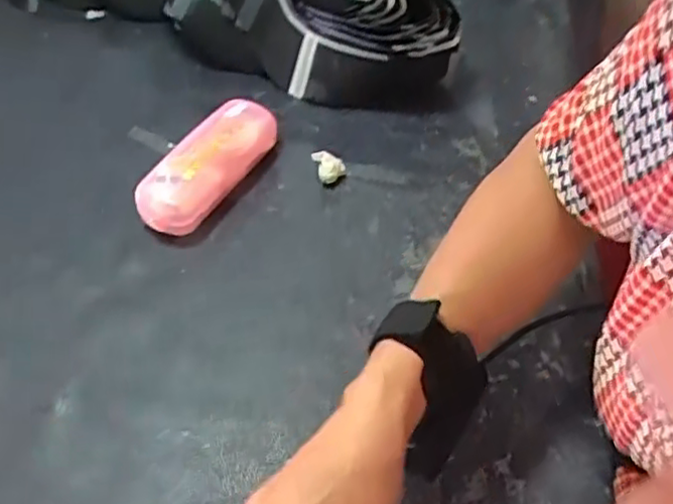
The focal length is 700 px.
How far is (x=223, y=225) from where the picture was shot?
1.752 feet

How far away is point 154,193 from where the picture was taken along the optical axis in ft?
1.660

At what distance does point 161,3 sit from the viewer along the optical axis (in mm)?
641

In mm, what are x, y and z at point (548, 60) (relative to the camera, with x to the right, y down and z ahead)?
(203, -183, 673)

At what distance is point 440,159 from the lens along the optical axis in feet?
1.882

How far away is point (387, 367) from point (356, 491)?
5.9 centimetres

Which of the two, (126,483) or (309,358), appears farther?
(309,358)

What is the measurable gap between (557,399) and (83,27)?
20.12 inches

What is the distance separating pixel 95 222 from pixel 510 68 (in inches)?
15.65

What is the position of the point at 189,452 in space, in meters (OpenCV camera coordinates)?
(-0.090, 0.123, 0.430)

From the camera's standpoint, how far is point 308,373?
1.500 feet

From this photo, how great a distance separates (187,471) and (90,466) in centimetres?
6.0

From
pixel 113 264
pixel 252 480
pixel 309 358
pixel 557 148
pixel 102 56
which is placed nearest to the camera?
pixel 557 148

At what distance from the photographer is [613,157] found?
326mm

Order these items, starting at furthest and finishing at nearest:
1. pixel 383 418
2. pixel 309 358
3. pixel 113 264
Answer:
1. pixel 113 264
2. pixel 309 358
3. pixel 383 418

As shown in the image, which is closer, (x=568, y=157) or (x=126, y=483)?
(x=568, y=157)

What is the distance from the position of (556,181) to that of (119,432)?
300mm

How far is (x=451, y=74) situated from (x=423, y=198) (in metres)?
0.140

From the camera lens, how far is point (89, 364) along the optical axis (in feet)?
1.513

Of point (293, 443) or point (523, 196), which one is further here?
point (293, 443)

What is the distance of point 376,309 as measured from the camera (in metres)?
0.481

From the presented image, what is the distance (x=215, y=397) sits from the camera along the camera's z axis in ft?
1.478

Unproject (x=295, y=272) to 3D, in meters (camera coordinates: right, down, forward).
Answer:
(-0.030, 0.015, 0.513)
